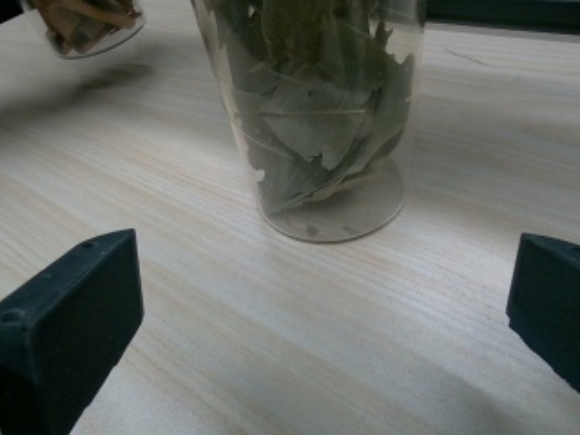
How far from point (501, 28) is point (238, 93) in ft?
0.67

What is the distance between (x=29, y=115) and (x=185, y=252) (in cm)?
18.8

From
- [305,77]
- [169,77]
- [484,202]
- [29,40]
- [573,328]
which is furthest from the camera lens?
[29,40]

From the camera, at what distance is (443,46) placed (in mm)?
234

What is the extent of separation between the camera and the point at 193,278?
14.9cm

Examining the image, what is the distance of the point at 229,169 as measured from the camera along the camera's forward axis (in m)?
0.19

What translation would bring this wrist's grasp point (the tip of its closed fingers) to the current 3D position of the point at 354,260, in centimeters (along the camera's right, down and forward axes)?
(1.5, 0.9, 3.0)

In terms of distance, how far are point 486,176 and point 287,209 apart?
8.3 centimetres

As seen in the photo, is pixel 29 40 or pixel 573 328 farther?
pixel 29 40

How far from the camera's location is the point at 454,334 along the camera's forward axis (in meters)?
0.12

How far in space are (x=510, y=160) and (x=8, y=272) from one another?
217mm

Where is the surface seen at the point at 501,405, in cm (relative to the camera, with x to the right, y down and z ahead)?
(5.6, 5.0, 10.5)

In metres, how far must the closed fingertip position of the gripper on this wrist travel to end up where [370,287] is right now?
0.03

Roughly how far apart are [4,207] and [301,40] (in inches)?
7.11

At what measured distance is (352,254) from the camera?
145 mm

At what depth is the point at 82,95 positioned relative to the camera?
268 millimetres

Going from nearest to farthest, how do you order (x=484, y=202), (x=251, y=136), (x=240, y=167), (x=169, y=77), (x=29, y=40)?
(x=251, y=136), (x=484, y=202), (x=240, y=167), (x=169, y=77), (x=29, y=40)

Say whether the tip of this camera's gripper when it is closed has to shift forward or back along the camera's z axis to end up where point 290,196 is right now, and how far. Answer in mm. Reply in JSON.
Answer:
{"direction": "forward", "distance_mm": 27}

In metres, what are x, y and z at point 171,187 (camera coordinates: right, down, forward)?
(-0.056, -0.014, 0.187)

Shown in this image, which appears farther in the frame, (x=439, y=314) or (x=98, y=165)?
(x=98, y=165)

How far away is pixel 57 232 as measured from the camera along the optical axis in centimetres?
17.8

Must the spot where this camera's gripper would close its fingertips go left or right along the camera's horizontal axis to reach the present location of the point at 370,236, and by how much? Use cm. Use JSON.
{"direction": "right", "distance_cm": 2.2}

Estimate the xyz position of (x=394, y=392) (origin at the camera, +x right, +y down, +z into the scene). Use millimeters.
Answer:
(29, 49, 111)

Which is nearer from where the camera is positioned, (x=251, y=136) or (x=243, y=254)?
(x=251, y=136)

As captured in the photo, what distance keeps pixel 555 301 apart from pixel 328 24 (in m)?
0.08

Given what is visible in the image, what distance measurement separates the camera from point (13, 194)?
20.4 centimetres

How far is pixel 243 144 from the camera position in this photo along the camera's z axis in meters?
0.13
